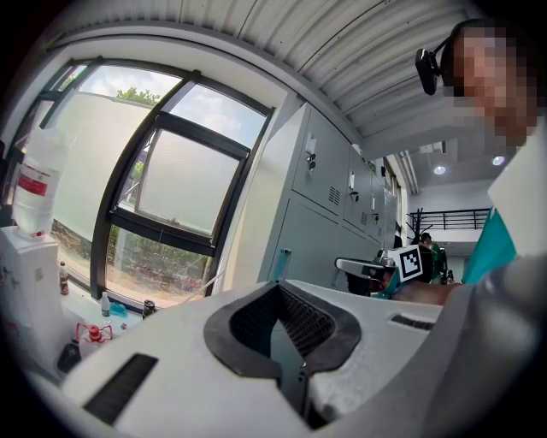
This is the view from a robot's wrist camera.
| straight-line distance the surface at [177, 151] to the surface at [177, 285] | 1.074 metres |
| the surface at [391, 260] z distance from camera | 0.218 metres |
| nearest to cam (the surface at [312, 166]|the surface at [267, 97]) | the surface at [312, 166] |
